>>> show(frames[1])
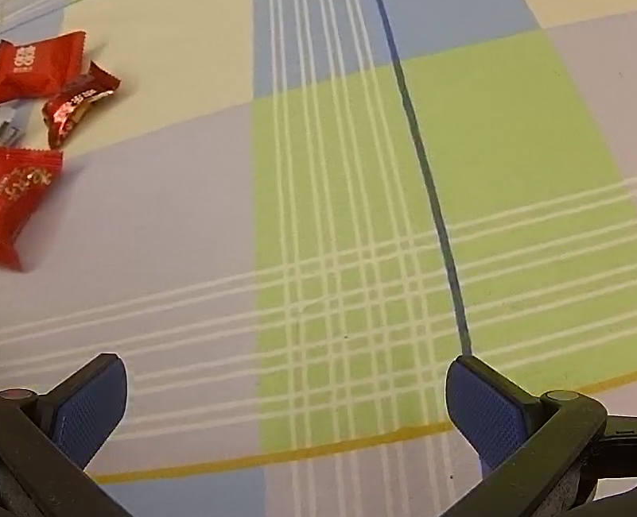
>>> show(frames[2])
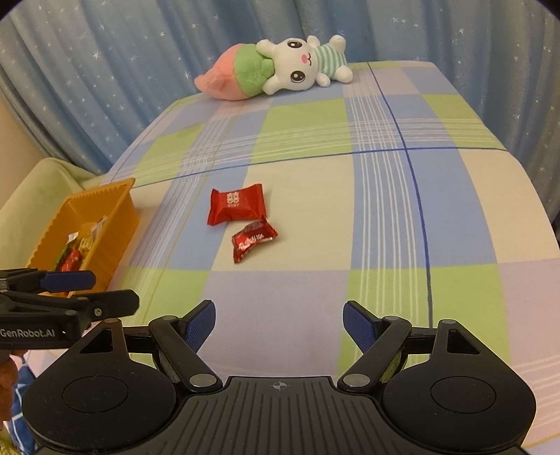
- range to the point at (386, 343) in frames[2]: 2.9 inches
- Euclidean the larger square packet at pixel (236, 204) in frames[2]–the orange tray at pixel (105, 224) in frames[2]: 7.1 inches
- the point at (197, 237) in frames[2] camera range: 12.4 inches
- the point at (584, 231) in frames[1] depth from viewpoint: 8.1 inches
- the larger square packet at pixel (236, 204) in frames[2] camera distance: 11.6 inches
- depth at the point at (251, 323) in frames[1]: 8.7 inches
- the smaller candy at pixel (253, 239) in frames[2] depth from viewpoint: 10.6 inches
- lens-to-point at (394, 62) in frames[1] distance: 10.8 inches
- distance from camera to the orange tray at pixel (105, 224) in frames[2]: 11.3 inches
